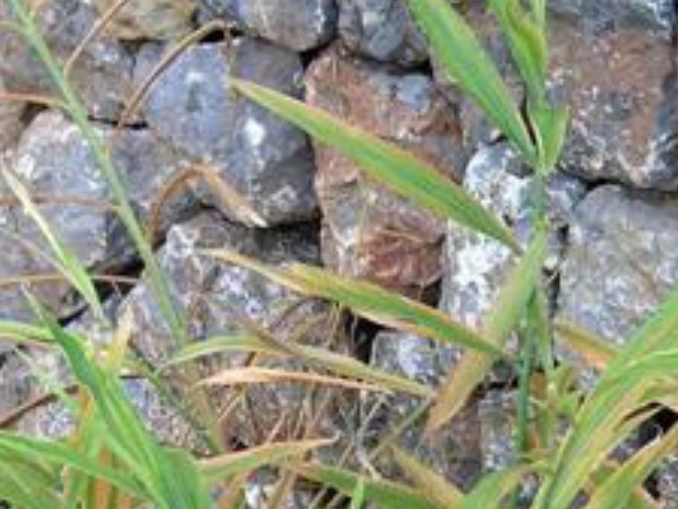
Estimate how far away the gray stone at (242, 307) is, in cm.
256.2
